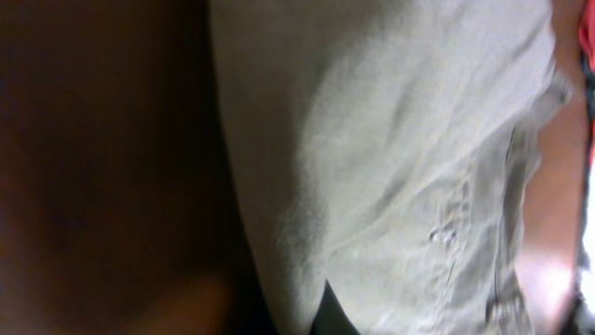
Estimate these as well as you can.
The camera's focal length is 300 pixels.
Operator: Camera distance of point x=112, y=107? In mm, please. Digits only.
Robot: 85
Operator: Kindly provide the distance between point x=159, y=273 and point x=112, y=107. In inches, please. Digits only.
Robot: 2.1
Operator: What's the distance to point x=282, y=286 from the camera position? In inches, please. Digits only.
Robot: 2.9
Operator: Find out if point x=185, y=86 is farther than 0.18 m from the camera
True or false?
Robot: False.
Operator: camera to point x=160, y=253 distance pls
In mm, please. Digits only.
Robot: 97
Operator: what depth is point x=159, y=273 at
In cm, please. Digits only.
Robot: 9.8
